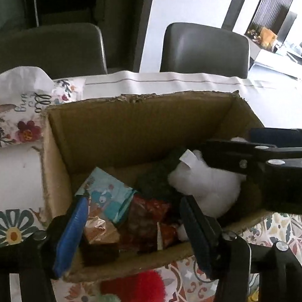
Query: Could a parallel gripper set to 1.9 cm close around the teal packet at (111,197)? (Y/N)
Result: N.
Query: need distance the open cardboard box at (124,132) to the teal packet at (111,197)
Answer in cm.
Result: ~8.3 cm.
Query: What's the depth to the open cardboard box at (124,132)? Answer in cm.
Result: ~21.9 cm.
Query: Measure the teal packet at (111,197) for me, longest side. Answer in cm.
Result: ~6.7 cm.
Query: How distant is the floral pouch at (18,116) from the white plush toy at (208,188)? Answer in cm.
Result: ~29.9 cm.
